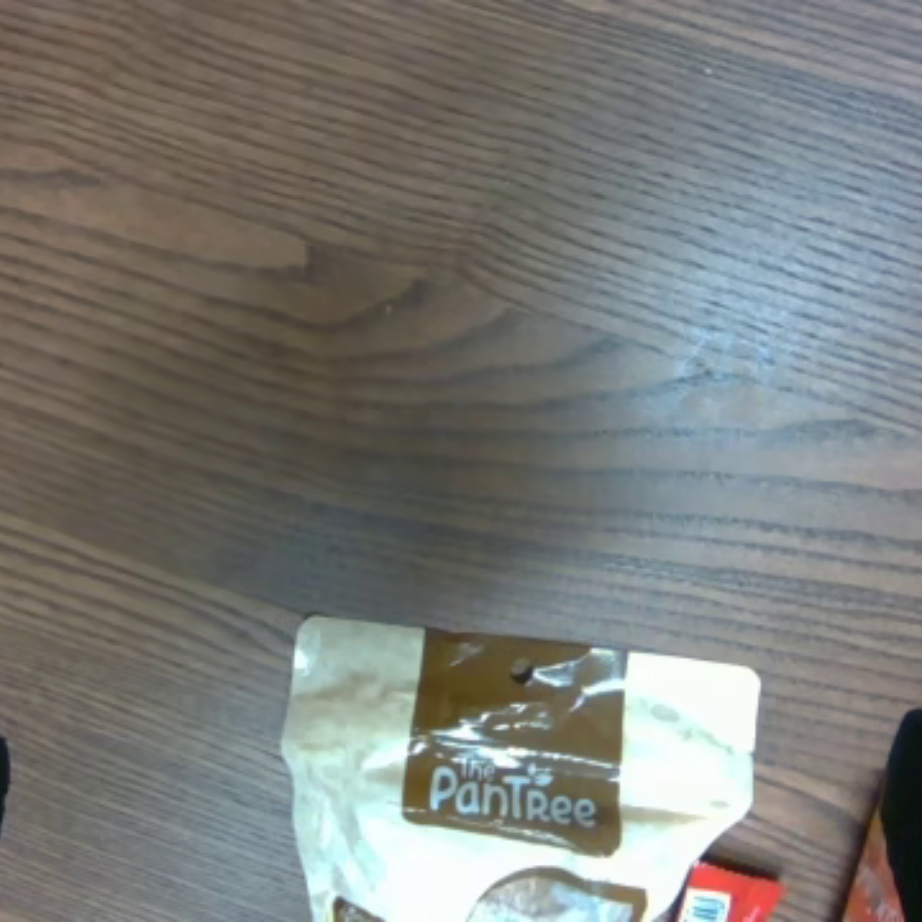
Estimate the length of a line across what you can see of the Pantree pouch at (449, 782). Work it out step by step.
Actual size: about 15.3 cm
Endpoints: (290, 766), (743, 813)
Size in the image = sqrt((743 - 290)^2 + (813 - 766)^2) = 455 px
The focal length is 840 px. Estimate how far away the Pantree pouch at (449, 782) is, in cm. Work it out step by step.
Depth = focal length * actual size / size in the image = 840 * 15.3 / 455 = 28.2 cm
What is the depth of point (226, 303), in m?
0.274
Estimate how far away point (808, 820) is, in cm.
28.6
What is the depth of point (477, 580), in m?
0.282
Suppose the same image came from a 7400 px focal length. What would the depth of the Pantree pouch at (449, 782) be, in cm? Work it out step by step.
Depth = focal length * actual size / size in the image = 7400 * 15.3 / 455 = 248.8 cm
